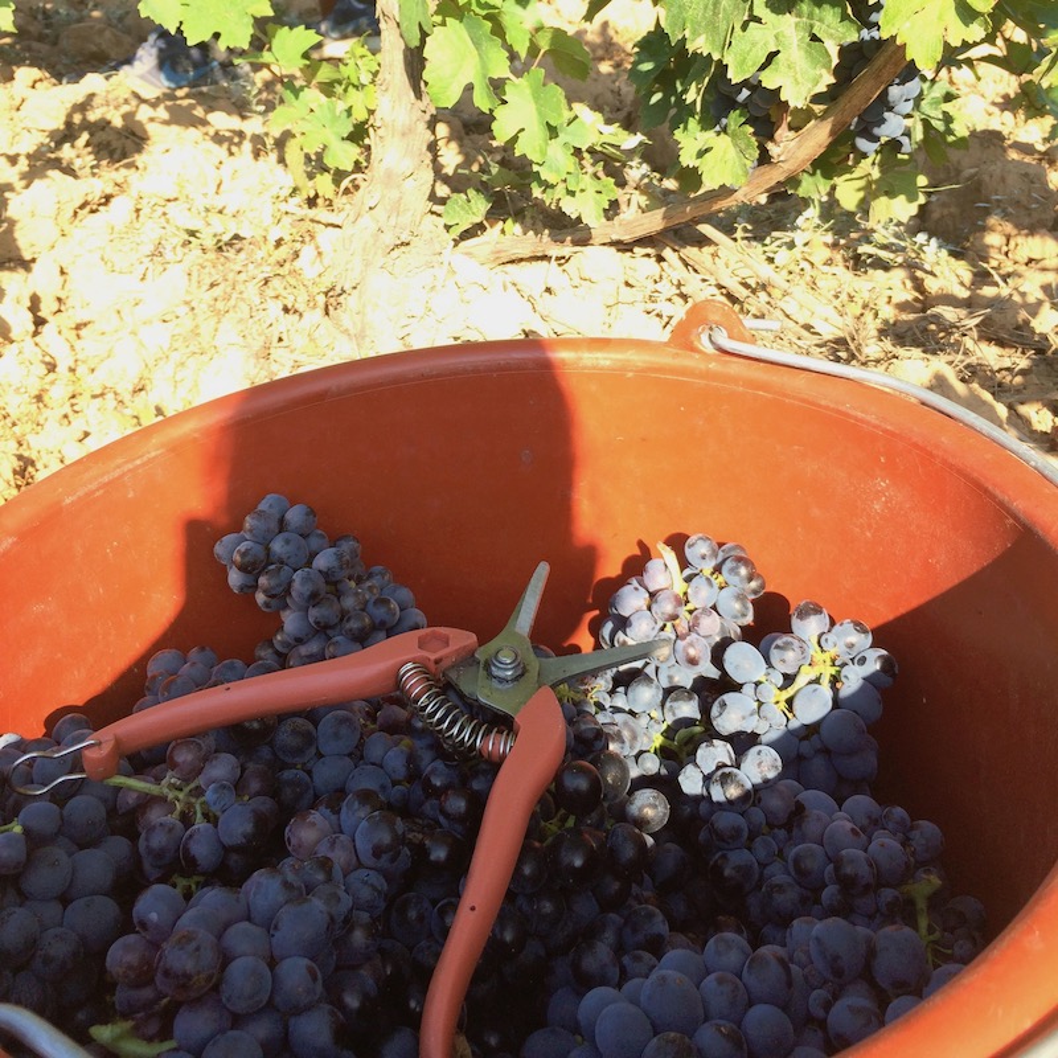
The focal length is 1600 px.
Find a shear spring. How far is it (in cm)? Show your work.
Location: (451, 717)
Opposite edges: (397, 673), (504, 758)
Size in pixels = √((504 − 397)² + (758 − 673)²) = 137 px
Real size ≈ 3.4 cm
Distance from the camera = focal length × real size / size in pixels = 1600 × 3.4 / 137 = 39.7 cm
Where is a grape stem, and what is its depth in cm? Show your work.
Location: (167, 792)
Opposite edges: (103, 779), (212, 813)
Size in pixels = √((212 − 103)² + (813 − 779)²) = 114 px
Real size ≈ 2.8 cm
Distance from the camera = focal length × real size / size in pixels = 1600 × 2.8 / 114 = 39.3 cm
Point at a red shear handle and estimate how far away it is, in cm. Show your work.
Location: (275, 696)
Opposite edges: (81, 751), (474, 636)
Size in pixels = √((474 − 81)² + (751 − 636)²) = 409 px
Real size ≈ 10.3 cm
Distance from the camera = focal length × real size / size in pixels = 1600 × 10.3 / 409 = 40.3 cm
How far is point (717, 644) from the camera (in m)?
0.470
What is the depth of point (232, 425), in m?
0.449
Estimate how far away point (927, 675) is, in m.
0.444
